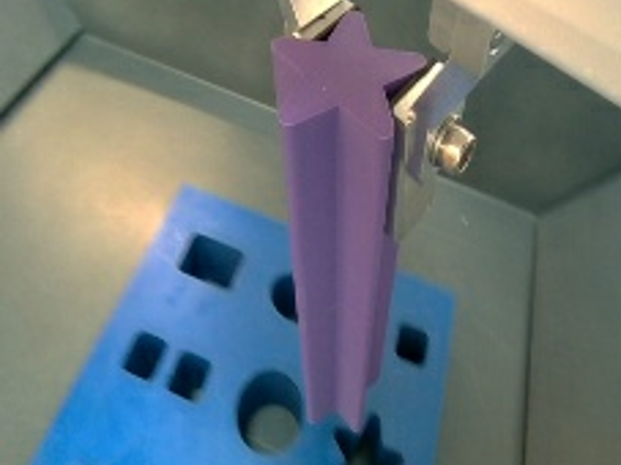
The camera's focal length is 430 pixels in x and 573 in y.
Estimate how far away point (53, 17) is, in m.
0.473
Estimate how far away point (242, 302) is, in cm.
30.9
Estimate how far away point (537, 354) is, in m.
0.363
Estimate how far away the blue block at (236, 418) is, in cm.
27.4
